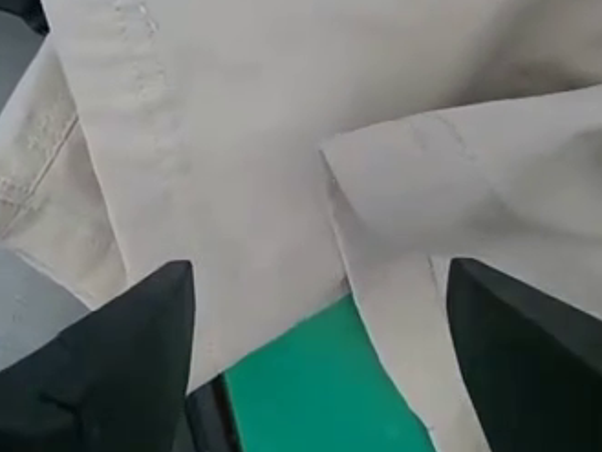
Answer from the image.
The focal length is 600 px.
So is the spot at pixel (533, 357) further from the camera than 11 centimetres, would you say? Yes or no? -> no
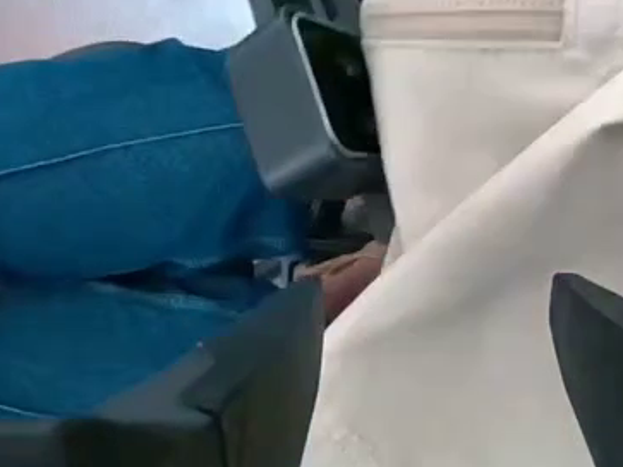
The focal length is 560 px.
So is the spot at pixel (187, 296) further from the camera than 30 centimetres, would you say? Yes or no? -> yes
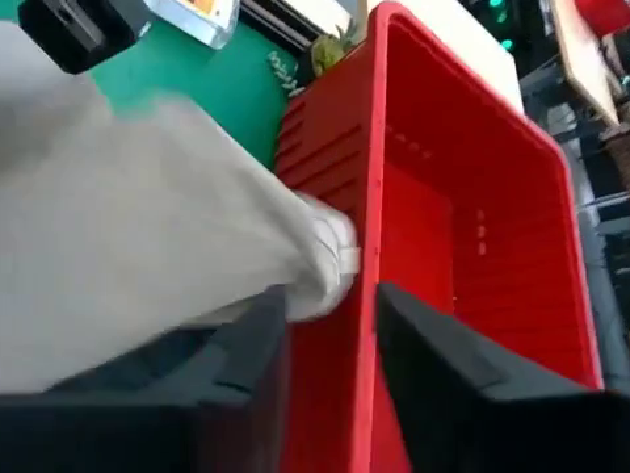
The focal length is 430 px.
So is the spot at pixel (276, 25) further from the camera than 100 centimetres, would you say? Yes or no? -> no
